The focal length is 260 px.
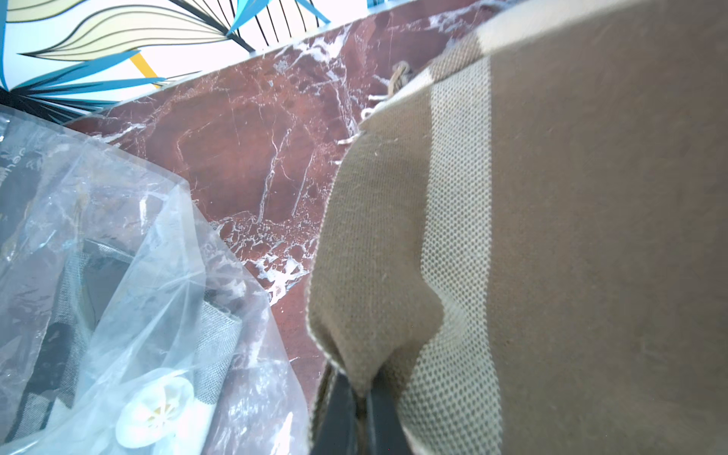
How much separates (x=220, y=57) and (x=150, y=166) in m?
0.169

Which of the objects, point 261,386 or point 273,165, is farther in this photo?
point 273,165

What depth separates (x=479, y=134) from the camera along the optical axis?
0.484 ft

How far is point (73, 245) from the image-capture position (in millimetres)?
332

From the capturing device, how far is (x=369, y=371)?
0.255ft

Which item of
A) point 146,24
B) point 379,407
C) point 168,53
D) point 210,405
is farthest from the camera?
point 168,53

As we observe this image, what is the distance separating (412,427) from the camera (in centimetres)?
8.0

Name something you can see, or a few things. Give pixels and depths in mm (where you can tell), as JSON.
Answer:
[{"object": "brown blanket", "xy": [552, 236]}, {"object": "table", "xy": [256, 158], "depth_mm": 301}]

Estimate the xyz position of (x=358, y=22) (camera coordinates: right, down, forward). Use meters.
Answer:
(0.001, -0.218, 0.297)

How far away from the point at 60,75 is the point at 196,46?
200 mm

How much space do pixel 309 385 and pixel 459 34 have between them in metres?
0.358

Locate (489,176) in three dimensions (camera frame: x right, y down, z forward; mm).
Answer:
(71, -24, 137)

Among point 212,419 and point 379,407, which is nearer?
point 379,407

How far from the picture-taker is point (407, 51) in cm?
27.5

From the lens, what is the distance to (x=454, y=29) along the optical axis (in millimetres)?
265

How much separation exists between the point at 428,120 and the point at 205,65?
0.364 meters

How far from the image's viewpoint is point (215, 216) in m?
0.302

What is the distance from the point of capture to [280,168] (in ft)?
0.952
